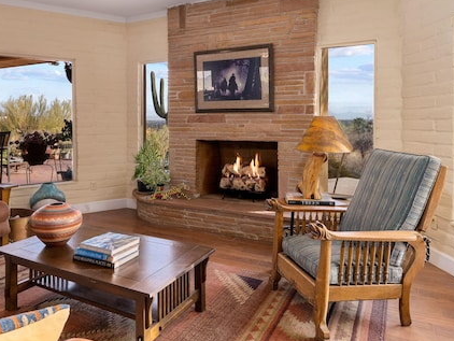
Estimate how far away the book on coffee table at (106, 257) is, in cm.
210.2
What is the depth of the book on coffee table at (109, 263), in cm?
210.5
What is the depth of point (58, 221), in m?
2.297
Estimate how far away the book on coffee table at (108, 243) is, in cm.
216.8
